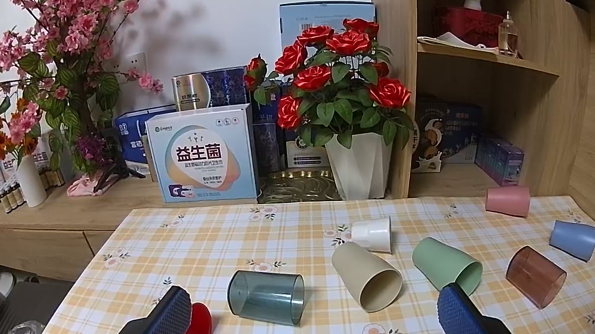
To shrink the gap between the beige cup @ (x=368, y=277) and the brown cup @ (x=534, y=275), which way in the picture should the beige cup @ (x=368, y=277) be slid, right or left? Answer: right
Would taping a card over the left half of the image leave the brown cup @ (x=534, y=275) mostly uncovered? Answer: yes
Would someone who claims the red cup @ (x=512, y=201) lies right of the image centre be mistaken? Answer: no
